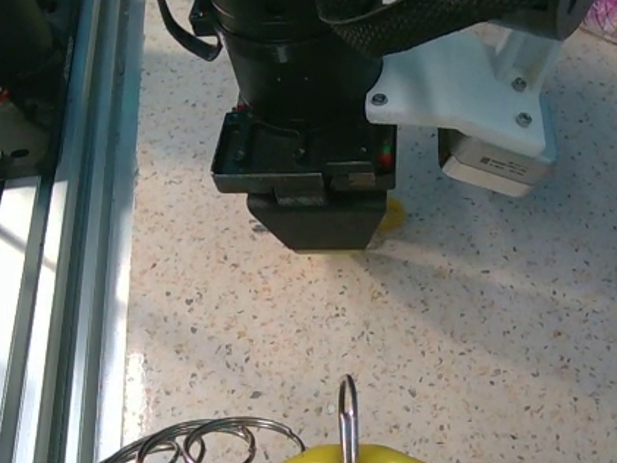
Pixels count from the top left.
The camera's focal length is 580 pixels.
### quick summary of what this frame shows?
A black robot tool with a white bracket sits over a pale work surface, with a metal rail on the left and some looped wire at the bottom edge.

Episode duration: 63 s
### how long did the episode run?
63 s

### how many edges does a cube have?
12 edges

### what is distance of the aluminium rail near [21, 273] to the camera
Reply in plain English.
Looks like 31.8cm.

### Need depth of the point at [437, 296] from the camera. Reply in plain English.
I'd say 28.7cm.

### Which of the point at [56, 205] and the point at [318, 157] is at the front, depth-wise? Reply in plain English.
the point at [318, 157]

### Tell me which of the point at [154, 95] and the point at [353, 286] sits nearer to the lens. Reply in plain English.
The point at [353, 286] is closer.

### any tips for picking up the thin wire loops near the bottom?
Grip lightly, don't bend them

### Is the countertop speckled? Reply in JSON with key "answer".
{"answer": "yes"}

